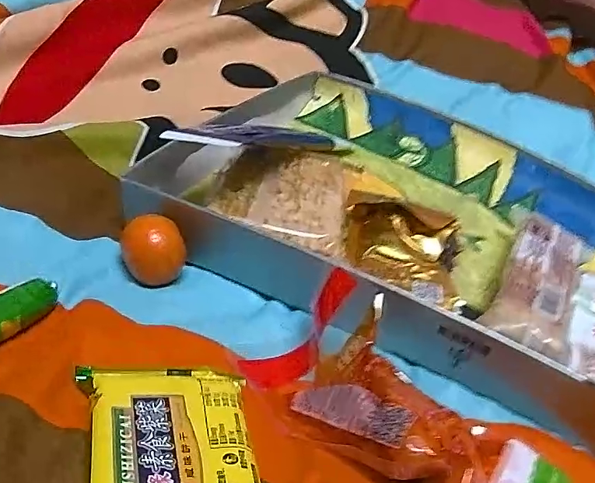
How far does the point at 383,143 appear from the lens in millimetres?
443

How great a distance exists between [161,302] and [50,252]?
0.06 meters

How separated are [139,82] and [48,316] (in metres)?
0.26

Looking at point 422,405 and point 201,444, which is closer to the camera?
point 201,444

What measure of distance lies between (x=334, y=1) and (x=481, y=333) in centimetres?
40.2

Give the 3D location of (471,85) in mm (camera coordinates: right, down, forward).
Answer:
(160, -145, 502)

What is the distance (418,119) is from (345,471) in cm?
33.2

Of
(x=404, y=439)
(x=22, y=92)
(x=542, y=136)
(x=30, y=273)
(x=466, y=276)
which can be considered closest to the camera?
(x=404, y=439)

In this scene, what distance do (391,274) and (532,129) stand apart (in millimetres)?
284

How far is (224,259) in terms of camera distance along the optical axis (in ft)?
0.90

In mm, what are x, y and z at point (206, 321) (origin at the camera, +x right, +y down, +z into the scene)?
(-39, 35, 249)

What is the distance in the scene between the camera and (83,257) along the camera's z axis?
0.882 ft

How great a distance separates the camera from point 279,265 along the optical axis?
260 mm

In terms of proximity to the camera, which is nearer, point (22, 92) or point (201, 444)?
point (201, 444)

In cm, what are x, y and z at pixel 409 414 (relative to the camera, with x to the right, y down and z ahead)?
(3.8, 5.5, 18.4)

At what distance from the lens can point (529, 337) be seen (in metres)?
0.24

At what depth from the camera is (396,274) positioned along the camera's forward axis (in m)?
0.28

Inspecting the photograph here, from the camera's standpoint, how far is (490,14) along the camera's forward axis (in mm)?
556

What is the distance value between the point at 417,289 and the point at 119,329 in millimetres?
137

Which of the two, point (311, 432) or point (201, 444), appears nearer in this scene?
point (201, 444)

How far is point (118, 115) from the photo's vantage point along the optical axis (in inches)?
15.29

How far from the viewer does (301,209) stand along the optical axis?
0.31 m

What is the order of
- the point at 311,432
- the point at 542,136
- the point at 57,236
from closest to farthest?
the point at 311,432 < the point at 57,236 < the point at 542,136
